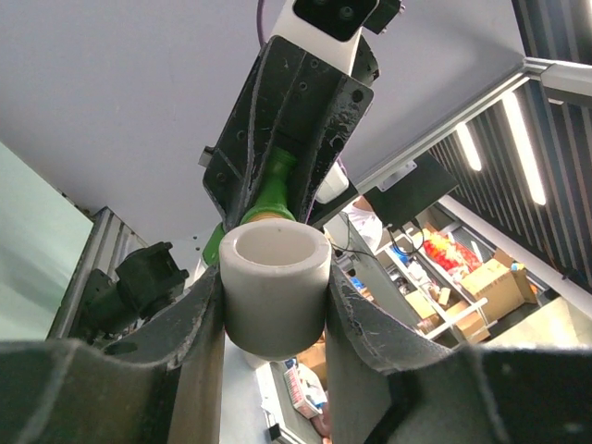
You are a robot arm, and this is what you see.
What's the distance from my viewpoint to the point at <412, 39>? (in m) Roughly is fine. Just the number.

0.8

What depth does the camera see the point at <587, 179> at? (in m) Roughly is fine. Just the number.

2.9

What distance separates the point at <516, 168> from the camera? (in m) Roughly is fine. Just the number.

3.6

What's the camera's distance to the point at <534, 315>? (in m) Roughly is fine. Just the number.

4.1

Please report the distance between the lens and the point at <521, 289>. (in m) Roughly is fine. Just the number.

4.1

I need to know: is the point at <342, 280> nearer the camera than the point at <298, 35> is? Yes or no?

Yes

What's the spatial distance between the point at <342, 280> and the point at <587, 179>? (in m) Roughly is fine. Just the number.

3.4

